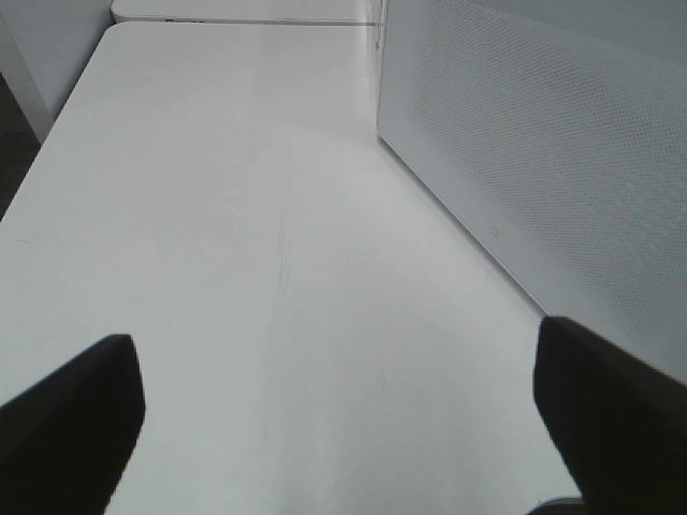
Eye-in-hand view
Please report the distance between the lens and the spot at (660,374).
9.1cm

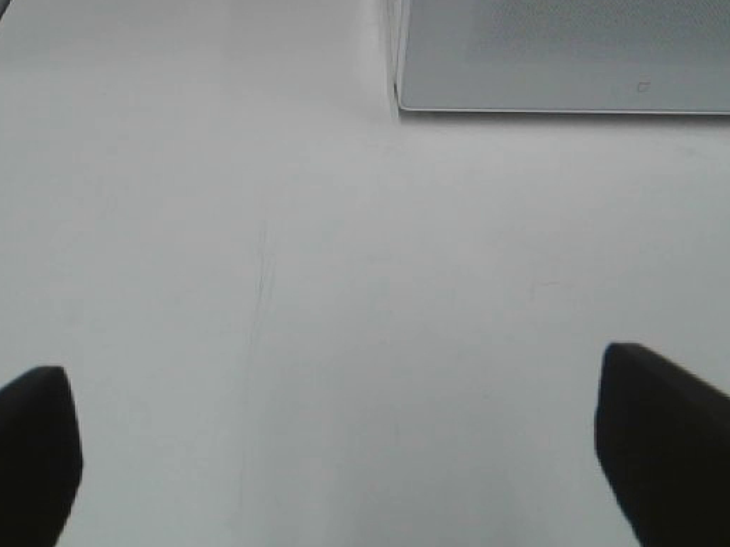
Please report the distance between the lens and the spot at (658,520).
10.8cm

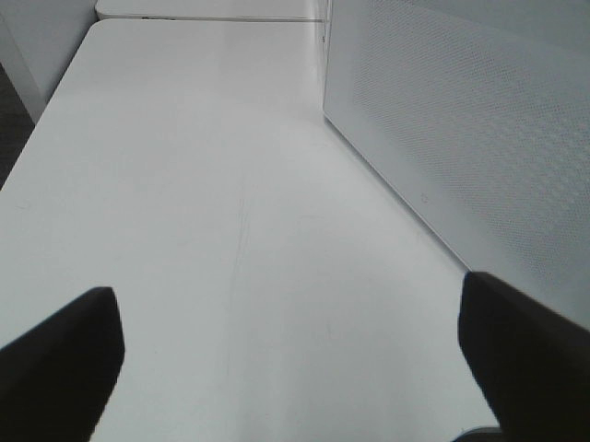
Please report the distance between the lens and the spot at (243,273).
41.6cm

